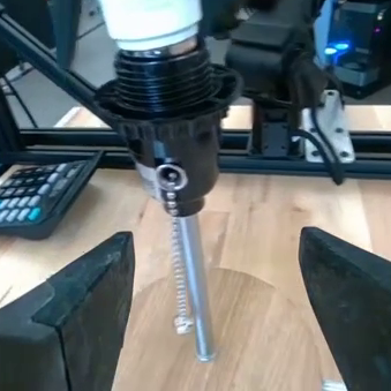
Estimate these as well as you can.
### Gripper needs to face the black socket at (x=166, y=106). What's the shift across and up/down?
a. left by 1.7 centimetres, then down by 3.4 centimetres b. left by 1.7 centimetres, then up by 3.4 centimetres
b.

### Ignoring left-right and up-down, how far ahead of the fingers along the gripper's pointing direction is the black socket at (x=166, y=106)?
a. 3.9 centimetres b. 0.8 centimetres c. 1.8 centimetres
a.

